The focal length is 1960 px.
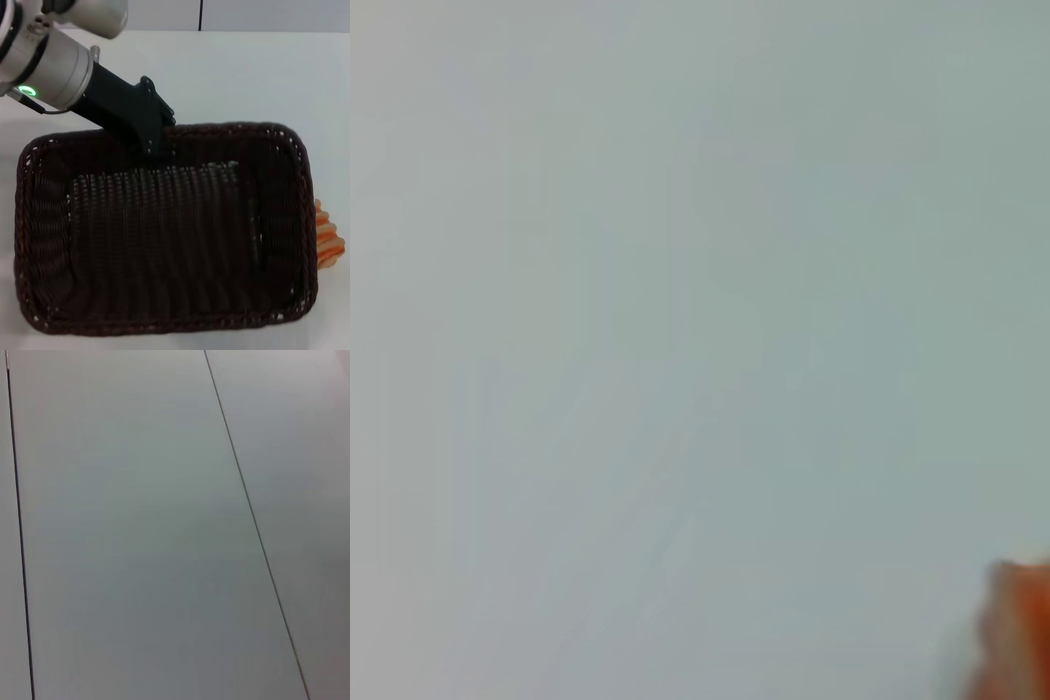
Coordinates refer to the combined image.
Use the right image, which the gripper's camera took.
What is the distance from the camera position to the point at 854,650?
0.400 metres

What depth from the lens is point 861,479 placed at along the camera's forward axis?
0.428 m

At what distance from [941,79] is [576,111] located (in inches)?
3.80

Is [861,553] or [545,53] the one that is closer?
[861,553]

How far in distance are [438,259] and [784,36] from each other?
0.369 ft

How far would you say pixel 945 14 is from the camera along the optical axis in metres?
0.526

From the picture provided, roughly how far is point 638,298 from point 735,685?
0.112 metres

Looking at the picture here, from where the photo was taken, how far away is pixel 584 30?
546mm

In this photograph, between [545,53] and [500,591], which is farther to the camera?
[545,53]

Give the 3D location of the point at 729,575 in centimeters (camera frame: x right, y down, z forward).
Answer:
(0.6, 4.8, 41.7)

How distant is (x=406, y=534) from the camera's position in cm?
44.0

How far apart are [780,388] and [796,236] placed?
0.048 meters

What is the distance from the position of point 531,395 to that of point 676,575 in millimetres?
65

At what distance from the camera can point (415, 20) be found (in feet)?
1.839

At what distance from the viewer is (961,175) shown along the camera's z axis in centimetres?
48.5

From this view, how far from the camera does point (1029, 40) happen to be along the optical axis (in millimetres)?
514

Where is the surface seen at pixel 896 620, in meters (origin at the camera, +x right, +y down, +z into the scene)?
(0.040, 0.056, 0.402)

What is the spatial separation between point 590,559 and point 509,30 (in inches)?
7.25

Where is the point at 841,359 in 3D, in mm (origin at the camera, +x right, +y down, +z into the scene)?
(32, 2, 451)

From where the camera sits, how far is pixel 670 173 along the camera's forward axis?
1.647 feet
